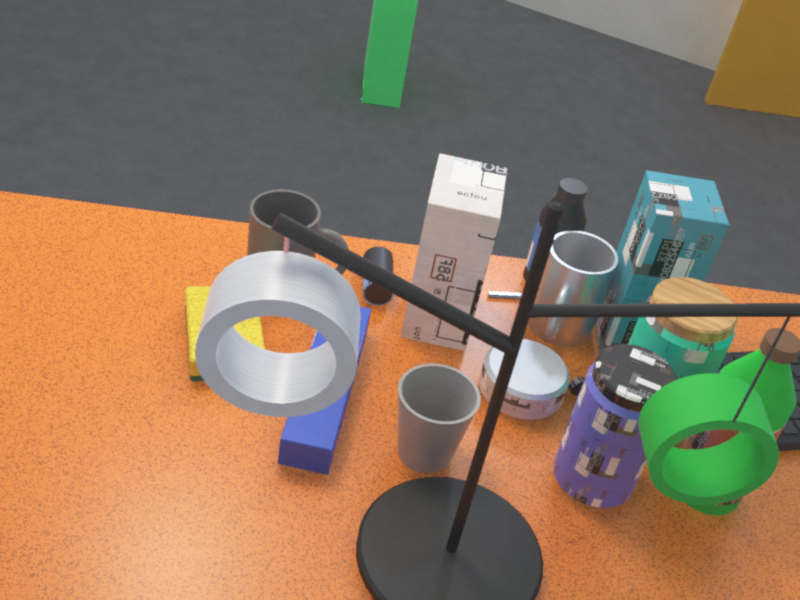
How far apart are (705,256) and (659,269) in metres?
0.045

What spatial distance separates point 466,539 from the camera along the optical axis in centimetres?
85.0

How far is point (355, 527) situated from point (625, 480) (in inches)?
9.36

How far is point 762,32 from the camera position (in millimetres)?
3231

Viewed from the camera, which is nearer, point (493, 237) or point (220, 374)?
point (220, 374)

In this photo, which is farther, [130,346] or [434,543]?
[130,346]

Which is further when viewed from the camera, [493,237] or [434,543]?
[493,237]

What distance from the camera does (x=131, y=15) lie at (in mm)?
3256

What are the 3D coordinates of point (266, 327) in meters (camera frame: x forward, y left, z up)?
(1.029, 0.134, -0.028)

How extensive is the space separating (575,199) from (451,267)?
179 millimetres

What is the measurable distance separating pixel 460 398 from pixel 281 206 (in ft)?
0.973

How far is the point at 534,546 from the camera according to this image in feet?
2.804

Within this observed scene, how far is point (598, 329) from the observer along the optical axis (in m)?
1.099

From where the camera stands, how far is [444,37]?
3482 millimetres

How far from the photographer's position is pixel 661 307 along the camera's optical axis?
0.665 m

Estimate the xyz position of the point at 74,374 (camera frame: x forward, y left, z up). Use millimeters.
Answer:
(941, 300, -69)

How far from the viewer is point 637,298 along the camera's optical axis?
1.017m
